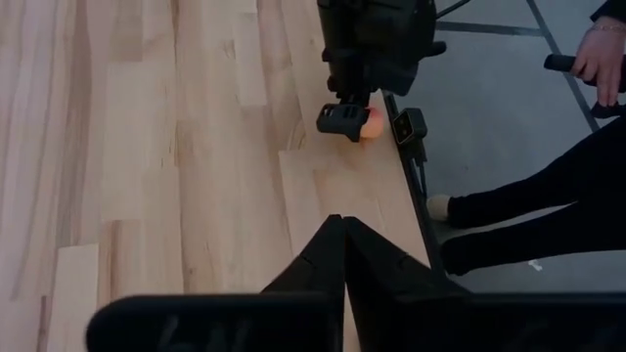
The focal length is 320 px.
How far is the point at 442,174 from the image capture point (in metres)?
1.481

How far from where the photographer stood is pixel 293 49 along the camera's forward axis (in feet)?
1.796

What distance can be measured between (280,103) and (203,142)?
134 mm

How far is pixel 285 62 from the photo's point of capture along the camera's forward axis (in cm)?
53.4

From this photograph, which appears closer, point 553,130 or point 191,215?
point 191,215

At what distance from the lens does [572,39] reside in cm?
207.0

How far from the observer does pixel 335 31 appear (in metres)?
0.365

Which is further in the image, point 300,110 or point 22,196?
point 300,110

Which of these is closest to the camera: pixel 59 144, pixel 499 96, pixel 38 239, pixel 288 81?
pixel 38 239

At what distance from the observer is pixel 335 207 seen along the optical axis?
46.1 cm

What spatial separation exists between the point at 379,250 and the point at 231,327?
50 mm

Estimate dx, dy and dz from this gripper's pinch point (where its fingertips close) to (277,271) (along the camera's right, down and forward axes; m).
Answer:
(-0.059, 0.101, 0.303)

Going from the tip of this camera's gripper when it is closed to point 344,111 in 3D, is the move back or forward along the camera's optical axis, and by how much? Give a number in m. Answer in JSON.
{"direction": "forward", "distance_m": 0.291}

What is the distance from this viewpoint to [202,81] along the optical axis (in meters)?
0.487

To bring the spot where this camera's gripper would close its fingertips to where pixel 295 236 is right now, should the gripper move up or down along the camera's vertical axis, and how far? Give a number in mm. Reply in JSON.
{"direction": "down", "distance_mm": 59}

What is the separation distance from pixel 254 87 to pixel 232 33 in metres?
0.112

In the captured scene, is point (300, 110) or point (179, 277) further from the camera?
point (300, 110)

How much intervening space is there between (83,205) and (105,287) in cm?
10.6

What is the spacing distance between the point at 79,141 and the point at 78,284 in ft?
0.604

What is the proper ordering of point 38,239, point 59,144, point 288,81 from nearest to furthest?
point 38,239 < point 59,144 < point 288,81

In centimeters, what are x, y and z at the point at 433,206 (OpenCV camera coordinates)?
(51.5, 11.9, 137.2)

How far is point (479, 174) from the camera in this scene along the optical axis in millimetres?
1528

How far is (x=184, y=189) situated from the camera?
0.423 metres

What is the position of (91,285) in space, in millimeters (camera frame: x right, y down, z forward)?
(-258, 122, 362)

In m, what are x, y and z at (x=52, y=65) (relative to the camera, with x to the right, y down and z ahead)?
(-0.373, -0.162, 0.444)

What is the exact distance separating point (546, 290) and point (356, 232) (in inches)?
69.60

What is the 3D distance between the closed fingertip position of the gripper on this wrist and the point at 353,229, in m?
0.016
